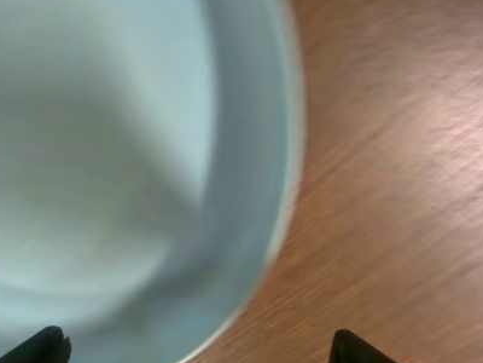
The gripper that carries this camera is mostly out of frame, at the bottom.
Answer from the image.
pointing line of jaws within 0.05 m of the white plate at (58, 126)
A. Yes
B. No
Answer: B
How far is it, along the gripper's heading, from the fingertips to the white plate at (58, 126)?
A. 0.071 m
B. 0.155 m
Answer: A
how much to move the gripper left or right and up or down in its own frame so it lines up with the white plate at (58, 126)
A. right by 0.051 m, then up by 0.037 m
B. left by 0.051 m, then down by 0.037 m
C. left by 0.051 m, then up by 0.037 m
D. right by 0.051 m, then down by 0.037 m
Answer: C
